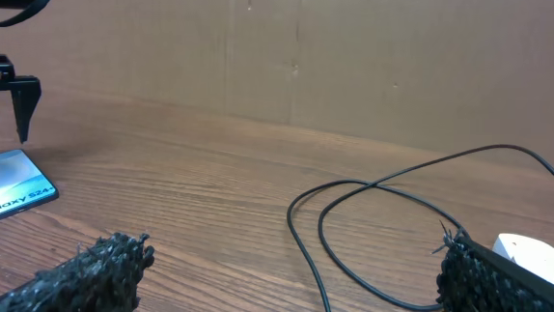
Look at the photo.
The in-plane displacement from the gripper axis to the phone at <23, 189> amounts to 342 mm to the left and 150 mm down.
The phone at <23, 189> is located 449 mm from the end effector's fingertips.
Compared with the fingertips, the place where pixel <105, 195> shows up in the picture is higher.
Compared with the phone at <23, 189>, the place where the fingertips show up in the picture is lower.
